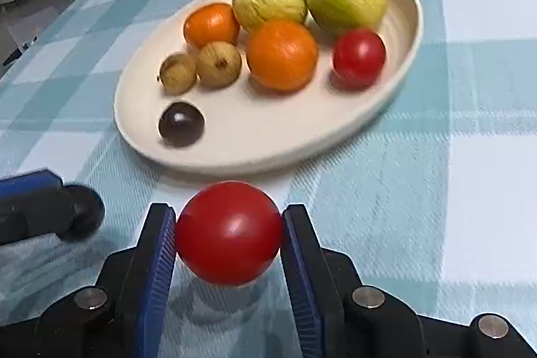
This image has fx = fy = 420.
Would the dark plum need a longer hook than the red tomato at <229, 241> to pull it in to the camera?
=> yes
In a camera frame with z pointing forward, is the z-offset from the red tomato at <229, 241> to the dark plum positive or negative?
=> positive
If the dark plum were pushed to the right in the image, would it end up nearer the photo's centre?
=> yes
